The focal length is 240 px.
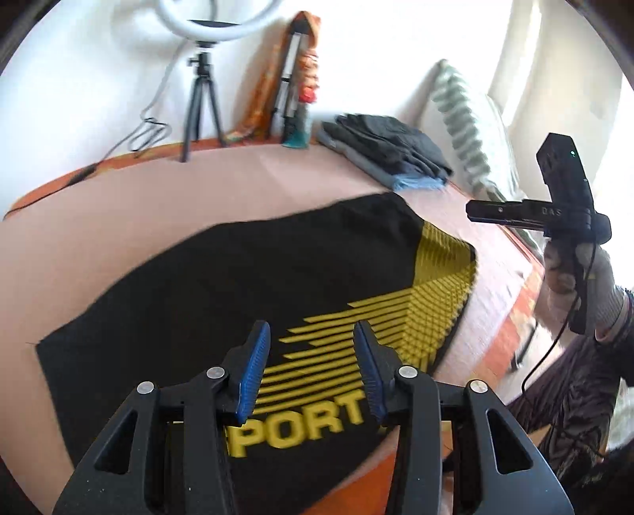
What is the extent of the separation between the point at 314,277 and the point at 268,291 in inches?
1.84

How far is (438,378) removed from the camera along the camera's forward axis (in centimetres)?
18.4

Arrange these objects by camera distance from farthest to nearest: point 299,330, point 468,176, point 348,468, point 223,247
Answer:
point 468,176
point 223,247
point 299,330
point 348,468

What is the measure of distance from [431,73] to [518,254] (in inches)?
26.44

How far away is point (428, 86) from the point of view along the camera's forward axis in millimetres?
629

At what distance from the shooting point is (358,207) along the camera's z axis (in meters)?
0.328

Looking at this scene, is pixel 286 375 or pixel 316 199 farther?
pixel 316 199

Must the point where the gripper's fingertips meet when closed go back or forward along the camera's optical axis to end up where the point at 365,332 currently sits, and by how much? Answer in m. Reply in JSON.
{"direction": "back", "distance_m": 0.034}

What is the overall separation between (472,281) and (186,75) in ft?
2.050

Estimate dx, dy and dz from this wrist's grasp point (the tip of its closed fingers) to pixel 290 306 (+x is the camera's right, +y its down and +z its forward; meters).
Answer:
(-0.018, 0.003, 0.072)

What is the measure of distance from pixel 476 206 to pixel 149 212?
38.7 cm

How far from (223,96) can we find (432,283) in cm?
53.4

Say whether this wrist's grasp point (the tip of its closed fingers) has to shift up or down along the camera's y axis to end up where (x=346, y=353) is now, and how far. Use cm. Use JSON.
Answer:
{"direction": "down", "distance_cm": 3.8}

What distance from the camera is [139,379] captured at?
127 mm

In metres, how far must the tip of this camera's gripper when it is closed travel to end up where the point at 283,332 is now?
0.062

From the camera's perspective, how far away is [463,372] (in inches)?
7.55

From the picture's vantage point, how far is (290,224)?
0.896 ft

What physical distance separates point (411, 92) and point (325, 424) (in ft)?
2.942

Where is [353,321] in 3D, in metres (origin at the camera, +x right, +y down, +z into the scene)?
(0.036, 0.051, 0.207)

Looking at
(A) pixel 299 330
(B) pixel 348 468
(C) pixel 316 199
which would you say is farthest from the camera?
(C) pixel 316 199

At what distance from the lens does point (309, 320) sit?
198 millimetres

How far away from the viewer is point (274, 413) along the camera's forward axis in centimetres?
14.0

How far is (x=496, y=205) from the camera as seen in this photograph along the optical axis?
0.186m

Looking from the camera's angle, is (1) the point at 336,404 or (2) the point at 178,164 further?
(2) the point at 178,164

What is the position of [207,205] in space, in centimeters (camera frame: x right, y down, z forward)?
(-13.6, -7.3, 28.9)

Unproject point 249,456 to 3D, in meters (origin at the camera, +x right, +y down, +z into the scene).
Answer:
(-0.040, 0.123, 0.114)

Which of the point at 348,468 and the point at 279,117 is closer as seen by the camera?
the point at 348,468
